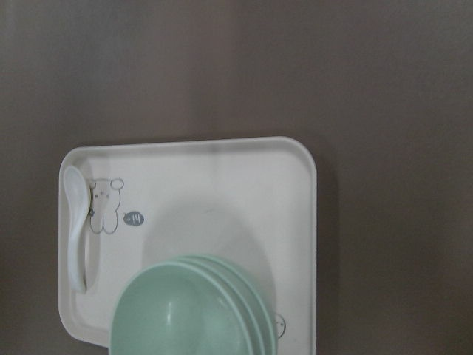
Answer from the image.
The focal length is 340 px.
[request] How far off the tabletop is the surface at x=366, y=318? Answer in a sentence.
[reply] Measured up from the tabletop, the surface at x=366, y=318 is at 0.0 cm.
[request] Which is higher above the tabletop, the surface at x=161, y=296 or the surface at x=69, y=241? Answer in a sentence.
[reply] The one that's higher is the surface at x=161, y=296.
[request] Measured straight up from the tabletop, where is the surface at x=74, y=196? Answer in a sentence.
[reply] Relative to the tabletop, the height of the surface at x=74, y=196 is 1.6 cm.
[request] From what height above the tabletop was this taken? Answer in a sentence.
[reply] The camera is 30.3 cm above the tabletop.
